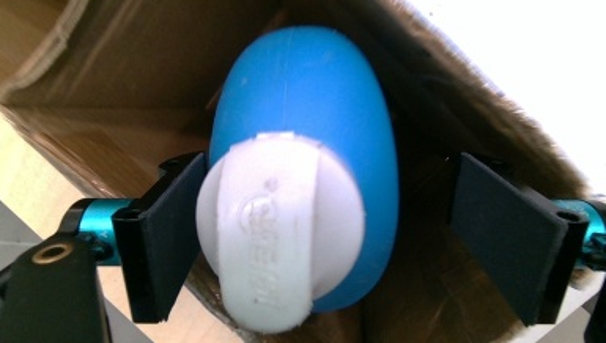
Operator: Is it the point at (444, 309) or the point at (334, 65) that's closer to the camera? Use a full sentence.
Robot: From the camera's viewpoint, the closer of the point at (444, 309) and the point at (334, 65) is the point at (334, 65).
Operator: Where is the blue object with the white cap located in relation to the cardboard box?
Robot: The blue object with the white cap is inside the cardboard box.
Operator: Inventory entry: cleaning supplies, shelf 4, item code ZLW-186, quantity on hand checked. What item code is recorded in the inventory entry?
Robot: ZLW-186
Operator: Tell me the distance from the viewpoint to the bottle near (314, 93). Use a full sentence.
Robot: The z-distance from the camera to the bottle near (314, 93) is 91 mm.
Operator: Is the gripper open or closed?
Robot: The gripper is open.
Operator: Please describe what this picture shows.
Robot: The picture shows a blue bottle-like object with a white cap in a brown cardboard box, with the two dark pads of a gripper on either side of it.
